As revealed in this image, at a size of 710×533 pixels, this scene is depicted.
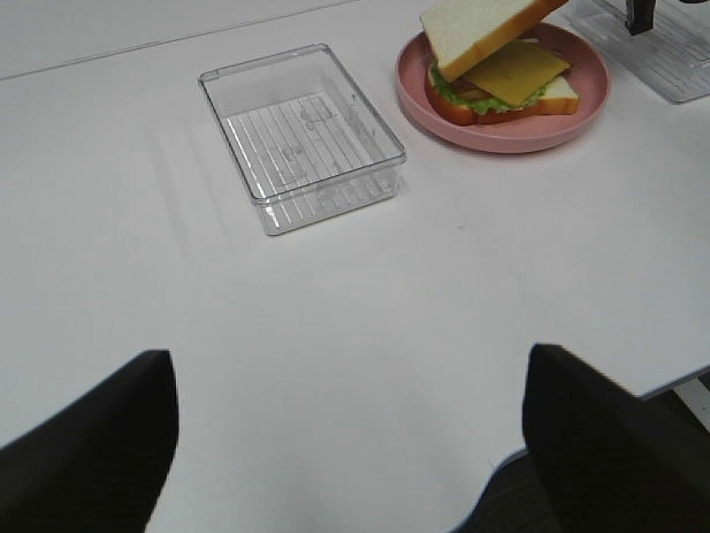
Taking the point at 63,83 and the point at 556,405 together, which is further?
the point at 63,83

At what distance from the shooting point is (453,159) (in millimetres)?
527

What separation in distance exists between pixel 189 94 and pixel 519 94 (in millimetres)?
338

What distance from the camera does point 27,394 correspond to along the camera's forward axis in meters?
0.389

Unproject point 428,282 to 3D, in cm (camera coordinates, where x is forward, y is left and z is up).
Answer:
(44.0, -5.7, -1.2)

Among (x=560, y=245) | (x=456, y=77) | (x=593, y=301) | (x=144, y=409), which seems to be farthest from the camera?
(x=456, y=77)

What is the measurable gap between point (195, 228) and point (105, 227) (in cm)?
7.6

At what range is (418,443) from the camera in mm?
363

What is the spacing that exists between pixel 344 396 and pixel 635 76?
0.470m

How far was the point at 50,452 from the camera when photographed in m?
0.080

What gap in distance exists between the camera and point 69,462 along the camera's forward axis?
0.078 metres

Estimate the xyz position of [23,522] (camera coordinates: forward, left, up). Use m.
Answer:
(0.067, 0.038, -0.029)

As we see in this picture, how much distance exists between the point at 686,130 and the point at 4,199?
2.077ft

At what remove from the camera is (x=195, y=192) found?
19.92 inches

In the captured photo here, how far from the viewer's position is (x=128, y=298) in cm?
43.6

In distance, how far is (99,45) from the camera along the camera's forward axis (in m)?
0.659

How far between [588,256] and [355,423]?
0.229m

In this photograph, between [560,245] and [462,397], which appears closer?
[462,397]

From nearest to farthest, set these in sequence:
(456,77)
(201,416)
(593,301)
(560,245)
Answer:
(201,416) < (593,301) < (560,245) < (456,77)

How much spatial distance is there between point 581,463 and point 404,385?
0.961ft

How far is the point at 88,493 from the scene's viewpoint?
3.30 inches

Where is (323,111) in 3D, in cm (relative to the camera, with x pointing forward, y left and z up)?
(57.5, 3.2, 15.9)
